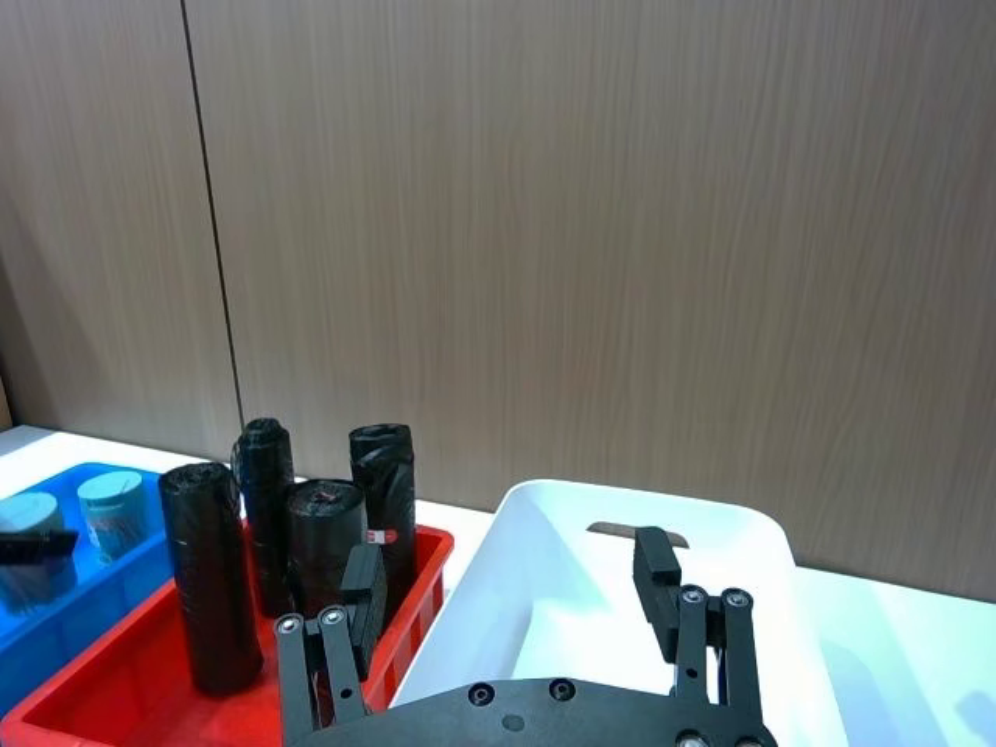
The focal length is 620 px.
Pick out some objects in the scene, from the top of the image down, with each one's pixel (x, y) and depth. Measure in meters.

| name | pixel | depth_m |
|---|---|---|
| black plastic bag roll | [382, 456] | 0.422 |
| black plastic bag roll | [262, 461] | 0.447 |
| black plastic bag roll | [199, 501] | 0.363 |
| black plastic bag roll | [327, 519] | 0.339 |
| white plastic bin | [543, 593] | 0.490 |
| blue plastic bin | [36, 645] | 0.388 |
| red plastic basket | [133, 687] | 0.386 |

